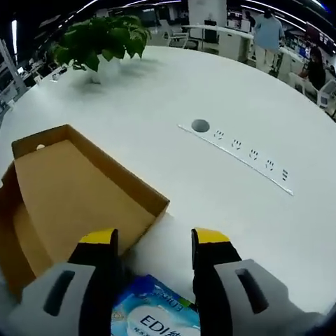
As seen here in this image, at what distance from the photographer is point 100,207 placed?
19.0cm

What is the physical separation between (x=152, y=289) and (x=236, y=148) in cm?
27.5

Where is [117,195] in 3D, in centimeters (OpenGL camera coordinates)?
(-7.8, -4.2, -21.8)

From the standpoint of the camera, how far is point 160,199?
7.43 inches

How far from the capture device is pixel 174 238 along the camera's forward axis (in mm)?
197

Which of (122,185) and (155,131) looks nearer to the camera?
(122,185)

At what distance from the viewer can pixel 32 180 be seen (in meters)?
0.168

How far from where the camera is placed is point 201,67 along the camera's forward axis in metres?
0.482

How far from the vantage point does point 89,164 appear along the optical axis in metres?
0.251

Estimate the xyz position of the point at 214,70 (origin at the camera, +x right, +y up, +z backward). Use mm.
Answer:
(192, 379, -468)

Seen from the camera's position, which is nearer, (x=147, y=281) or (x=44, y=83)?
(x=147, y=281)

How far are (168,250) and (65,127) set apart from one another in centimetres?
32.9

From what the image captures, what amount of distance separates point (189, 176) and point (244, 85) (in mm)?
408

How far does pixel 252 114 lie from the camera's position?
32.4 cm

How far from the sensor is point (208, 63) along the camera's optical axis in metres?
0.509

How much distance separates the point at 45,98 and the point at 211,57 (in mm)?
895

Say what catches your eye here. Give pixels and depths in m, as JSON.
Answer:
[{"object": "box", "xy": [69, 203], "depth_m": 0.173}]

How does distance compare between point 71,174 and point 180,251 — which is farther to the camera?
point 71,174
